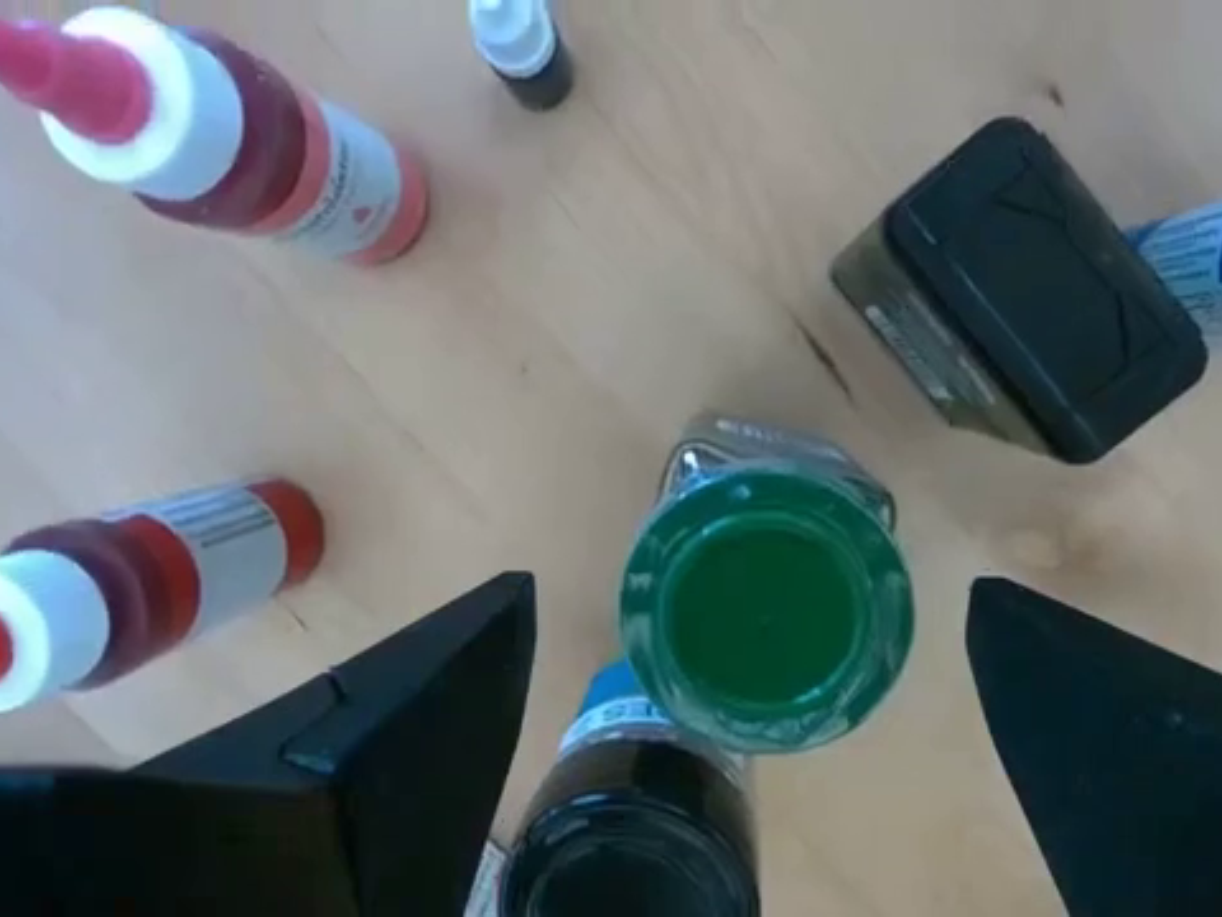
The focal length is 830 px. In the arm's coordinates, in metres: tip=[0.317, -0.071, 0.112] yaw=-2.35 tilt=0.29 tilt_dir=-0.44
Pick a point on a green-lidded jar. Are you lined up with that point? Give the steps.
Green-lidded jar: pixel (770, 589)
Spot straight below the gripper: (749, 587)
Error right in the image ~ 0.004 m
Error up in the image ~ -0.001 m
Image right, in the arm's axes = (cos(yaw), sin(yaw)) = (cos(-2.35), sin(-2.35)) = (-0.703, -0.711)
Image up, in the arm's axes = (-sin(yaw), cos(yaw)) = (0.711, -0.703)
Move = error right * image right + error up * image up = 0.004 * (-0.703, -0.711) + (-0.001) * (0.711, -0.703) = (-0.004, -0.002) m
New position = tip + move = (0.317, -0.071) + (-0.004, -0.002) = (0.313, -0.073) m
Distance to move = sqrt((-0.004)**2 + (-0.002)**2) = 0.004 m
Lined up (within 0.02 m)? 0.004 < 0.02, so yes
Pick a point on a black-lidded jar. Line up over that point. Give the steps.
Black-lidded jar: pixel (632, 849)
Spot straight below the gripper: (749, 587)
Error right in the image ~ -0.018 m
Error up in the image ~ -0.044 m
Image right, in the arm's axes = (cos(yaw), sin(yaw)) = (cos(-2.35), sin(-2.35)) = (-0.703, -0.711)
Image up, in the arm's axes = (-sin(yaw), cos(yaw)) = (0.711, -0.703)
Move = error right * image right + error up * image up = -0.018 * (-0.703, -0.711) + (-0.044) * (0.711, -0.703) = (-0.019, 0.044) m
New position = tip + move = (0.317, -0.071) + (-0.019, 0.044) = (0.298, -0.027) m
Distance to move = sqrt((-0.019)**2 + 0.044**2) = 0.048 m
Lined up to begin with (within 0.02 m)? 0.048 >= 0.02, so no
